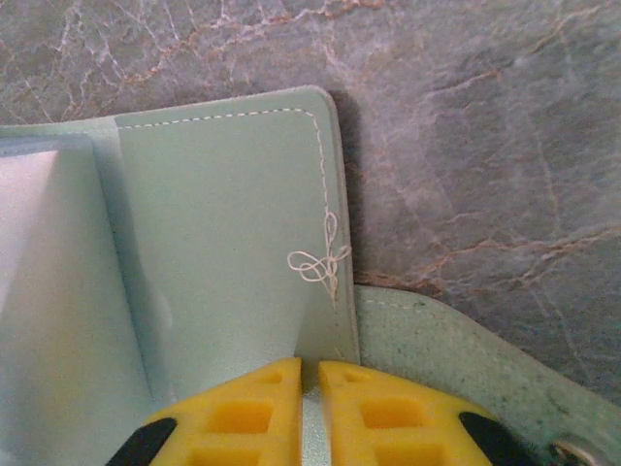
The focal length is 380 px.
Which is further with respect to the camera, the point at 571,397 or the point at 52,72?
the point at 52,72

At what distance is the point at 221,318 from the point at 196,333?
0.011 metres

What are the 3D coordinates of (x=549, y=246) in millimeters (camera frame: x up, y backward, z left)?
(-3, -66, -41)

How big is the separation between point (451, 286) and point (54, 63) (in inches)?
4.68

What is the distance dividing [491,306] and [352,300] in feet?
0.089

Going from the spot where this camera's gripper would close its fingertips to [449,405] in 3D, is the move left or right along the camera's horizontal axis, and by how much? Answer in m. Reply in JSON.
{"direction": "right", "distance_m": 0.024}

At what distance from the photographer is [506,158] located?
0.065 metres

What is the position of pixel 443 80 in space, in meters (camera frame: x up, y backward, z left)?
(0.026, -0.066, -0.023)

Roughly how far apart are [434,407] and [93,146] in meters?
0.098

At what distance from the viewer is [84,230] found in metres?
0.092

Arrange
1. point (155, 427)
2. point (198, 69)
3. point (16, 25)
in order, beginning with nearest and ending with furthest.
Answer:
point (155, 427)
point (198, 69)
point (16, 25)

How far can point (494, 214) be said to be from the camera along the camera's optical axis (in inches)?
2.69

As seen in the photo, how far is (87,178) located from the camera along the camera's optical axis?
0.092 metres

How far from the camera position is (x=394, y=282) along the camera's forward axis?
0.263ft

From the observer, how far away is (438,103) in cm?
6.7

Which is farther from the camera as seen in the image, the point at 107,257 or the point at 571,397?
the point at 107,257

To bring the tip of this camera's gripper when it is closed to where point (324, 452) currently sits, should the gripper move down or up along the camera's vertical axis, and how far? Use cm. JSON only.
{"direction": "down", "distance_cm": 2.3}

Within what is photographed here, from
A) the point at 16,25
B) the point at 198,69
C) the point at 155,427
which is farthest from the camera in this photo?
the point at 16,25

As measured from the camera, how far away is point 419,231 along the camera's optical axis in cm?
7.5

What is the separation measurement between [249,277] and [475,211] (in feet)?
0.165

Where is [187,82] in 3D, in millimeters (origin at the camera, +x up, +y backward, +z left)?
(34, -88, 30)

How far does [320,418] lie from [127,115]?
0.089 metres

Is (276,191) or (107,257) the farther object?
(107,257)

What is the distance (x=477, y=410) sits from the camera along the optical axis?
67 millimetres

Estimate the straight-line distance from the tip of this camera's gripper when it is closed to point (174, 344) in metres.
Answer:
0.041

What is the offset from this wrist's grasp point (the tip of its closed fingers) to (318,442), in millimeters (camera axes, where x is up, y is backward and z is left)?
(-20, -4, -1)

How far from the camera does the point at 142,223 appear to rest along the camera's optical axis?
96mm
